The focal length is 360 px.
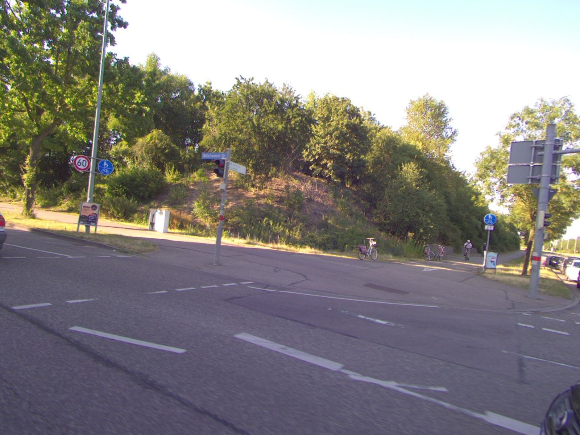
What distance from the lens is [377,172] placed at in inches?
1697

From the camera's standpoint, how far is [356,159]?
111ft

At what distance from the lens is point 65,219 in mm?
20011

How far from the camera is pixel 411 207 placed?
28575mm

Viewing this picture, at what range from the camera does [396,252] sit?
24319 mm

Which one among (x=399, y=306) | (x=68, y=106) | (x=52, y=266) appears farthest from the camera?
(x=68, y=106)

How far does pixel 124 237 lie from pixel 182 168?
16.4 m

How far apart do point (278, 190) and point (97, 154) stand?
16582 millimetres

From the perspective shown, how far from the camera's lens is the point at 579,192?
63.0 feet

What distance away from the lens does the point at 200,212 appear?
21943 millimetres

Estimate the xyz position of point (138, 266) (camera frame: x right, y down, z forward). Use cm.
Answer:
(-395, 123, 927)

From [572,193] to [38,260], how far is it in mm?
23959

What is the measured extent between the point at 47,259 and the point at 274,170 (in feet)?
69.5

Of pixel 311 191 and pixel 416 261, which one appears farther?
pixel 311 191

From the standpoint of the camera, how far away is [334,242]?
69.5ft

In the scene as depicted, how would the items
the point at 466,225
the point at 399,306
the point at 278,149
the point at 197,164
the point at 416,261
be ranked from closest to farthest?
1. the point at 399,306
2. the point at 416,261
3. the point at 278,149
4. the point at 197,164
5. the point at 466,225

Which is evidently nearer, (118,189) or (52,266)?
(52,266)

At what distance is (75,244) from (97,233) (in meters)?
3.04

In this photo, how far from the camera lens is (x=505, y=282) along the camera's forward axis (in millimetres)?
17135

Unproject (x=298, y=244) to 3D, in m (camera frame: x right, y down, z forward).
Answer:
(0.45, 1.43, 19.93)

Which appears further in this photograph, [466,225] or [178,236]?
[466,225]

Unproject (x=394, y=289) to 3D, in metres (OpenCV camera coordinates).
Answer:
(3.25, 2.17, 11.08)

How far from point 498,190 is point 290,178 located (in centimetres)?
1353
